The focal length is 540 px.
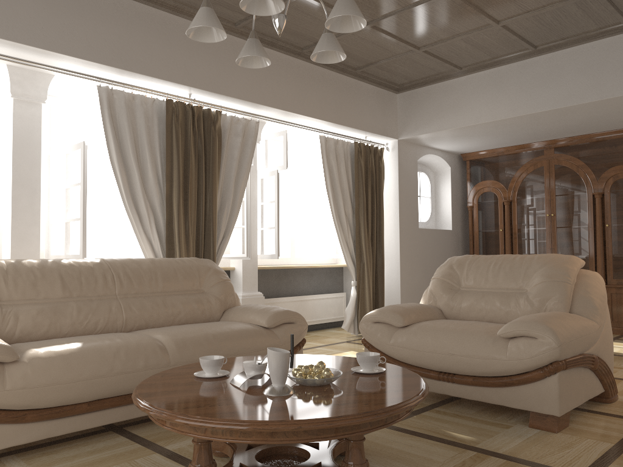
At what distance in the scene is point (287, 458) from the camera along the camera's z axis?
225 cm

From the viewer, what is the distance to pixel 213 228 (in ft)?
15.1

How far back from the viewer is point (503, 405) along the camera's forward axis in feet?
10.5

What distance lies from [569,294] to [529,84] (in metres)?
2.91

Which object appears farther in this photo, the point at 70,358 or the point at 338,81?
the point at 338,81

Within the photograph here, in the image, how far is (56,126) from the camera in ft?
15.1

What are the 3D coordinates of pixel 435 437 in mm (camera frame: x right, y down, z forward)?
(610, 1001, 2645)

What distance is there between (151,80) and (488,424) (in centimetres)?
343

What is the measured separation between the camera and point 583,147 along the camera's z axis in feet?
20.9

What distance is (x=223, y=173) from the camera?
4902 mm

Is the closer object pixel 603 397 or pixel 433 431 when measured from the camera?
pixel 433 431

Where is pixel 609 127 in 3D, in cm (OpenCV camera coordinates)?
(330, -118, 598)

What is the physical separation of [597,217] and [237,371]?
17.5 feet

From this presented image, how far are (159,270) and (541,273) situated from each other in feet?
8.03

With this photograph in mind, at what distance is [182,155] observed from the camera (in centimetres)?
449

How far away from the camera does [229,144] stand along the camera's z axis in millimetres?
4946

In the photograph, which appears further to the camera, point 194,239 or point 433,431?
point 194,239

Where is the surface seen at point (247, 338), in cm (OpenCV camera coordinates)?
(-38, 63, 323)

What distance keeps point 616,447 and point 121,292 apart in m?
2.77

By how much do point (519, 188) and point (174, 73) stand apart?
15.1 ft

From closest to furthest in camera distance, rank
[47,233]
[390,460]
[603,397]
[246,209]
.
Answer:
[390,460]
[603,397]
[47,233]
[246,209]

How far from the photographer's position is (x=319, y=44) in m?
2.44

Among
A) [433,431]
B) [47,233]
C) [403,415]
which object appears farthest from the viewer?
[47,233]
